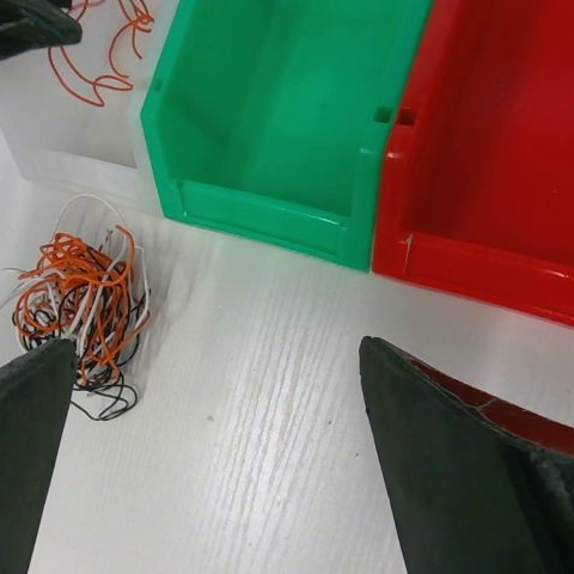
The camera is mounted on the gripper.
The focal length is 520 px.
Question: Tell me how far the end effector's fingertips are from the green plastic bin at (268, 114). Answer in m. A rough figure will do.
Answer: 0.20m

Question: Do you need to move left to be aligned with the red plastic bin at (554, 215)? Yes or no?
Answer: no

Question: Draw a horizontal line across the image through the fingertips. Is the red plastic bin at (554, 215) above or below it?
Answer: above

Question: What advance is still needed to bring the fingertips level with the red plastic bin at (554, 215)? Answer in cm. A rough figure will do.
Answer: 10cm

